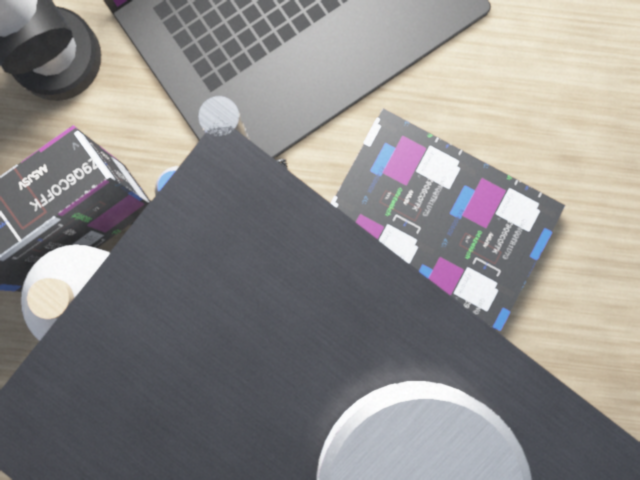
- the point at 142,332 depth value: 0.408 m
- depth of the box at pixel 63,203: 0.791 m
- the book at pixel 448,214 range from camera: 0.976 m
